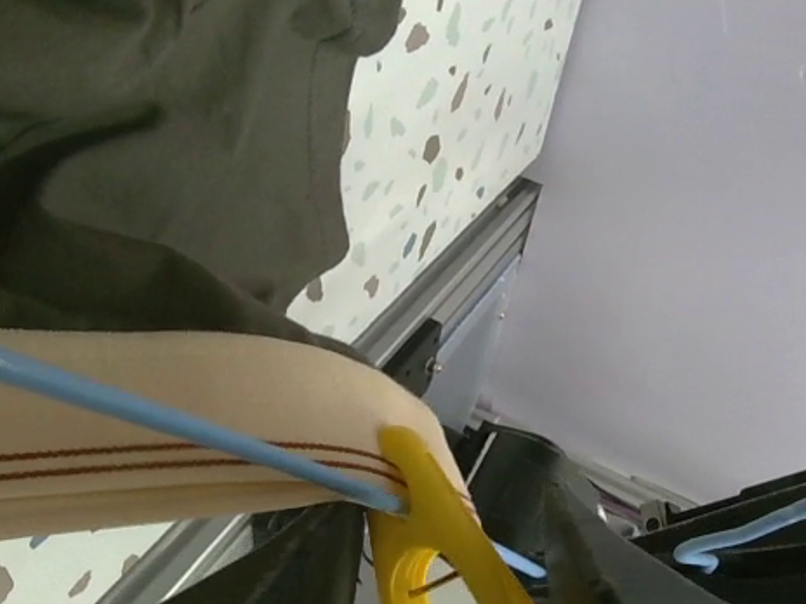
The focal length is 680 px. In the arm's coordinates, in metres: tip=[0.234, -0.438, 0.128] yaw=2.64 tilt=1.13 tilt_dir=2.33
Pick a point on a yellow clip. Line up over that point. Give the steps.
Yellow clip: at (440, 525)
Going straight down, the gripper lands at: (52, 290)
Offset right in the picture ≈ -0.012 m, ignoring height (the point only appears right of the landing spot because of the viewpoint)
Offset up in the picture ≈ 0.017 m, ignoring height (the point only appears below the landing spot because of the viewpoint)
Picture right, in the arm's axes = (cos(yaw), sin(yaw)) = (cos(2.64), sin(2.64)) = (-0.877, 0.481)
Picture up, in the arm's axes = (-sin(yaw), cos(yaw)) = (-0.481, -0.877)
Move = offset right × picture right + offset up × picture up = -0.012 × (-0.877, 0.481) + 0.017 × (-0.481, -0.877) = (0.002, -0.021) m
Target = tip + move = (0.234, -0.438) + (0.002, -0.021) = (0.236, -0.459) m
Length of the move = √(0.002² + (-0.021)²) = 0.021 m
Already lined up (within 0.02 m)? 0.021 ≥ 0.02, so no
